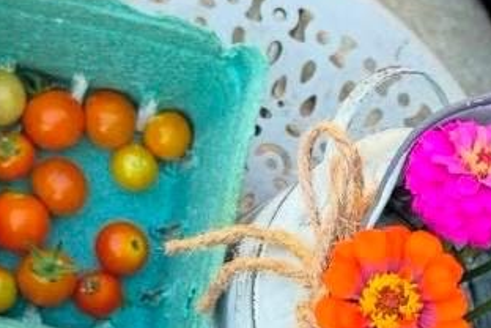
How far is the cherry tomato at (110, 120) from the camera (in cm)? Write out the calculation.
Edges: (110, 89), (110, 151)
True size ≈ 3.4 cm
Size in the image = 151 - 89 = 62 px
Focal length ≈ 1580 px
Depth = focal length * true size / size in the image = 1580 * 3.4 / 62 = 86.6 cm
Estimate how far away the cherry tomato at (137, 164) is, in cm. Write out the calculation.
Edges: (134, 142), (134, 192)
True size ≈ 2.8 cm
Size in the image = 192 - 142 = 50 px
Depth = focal length * true size / size in the image = 1580 * 2.8 / 50 = 88.5 cm
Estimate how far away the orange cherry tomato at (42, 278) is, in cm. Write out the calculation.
Edges: (15, 278), (77, 278)
True size ≈ 3.4 cm
Size in the image = 77 - 15 = 62 px
Depth = focal length * true size / size in the image = 1580 * 3.4 / 62 = 86.6 cm
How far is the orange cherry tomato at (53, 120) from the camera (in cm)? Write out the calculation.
Edges: (53, 88), (53, 152)
True size ≈ 3.5 cm
Size in the image = 152 - 88 = 64 px
Depth = focal length * true size / size in the image = 1580 * 3.5 / 64 = 86.4 cm
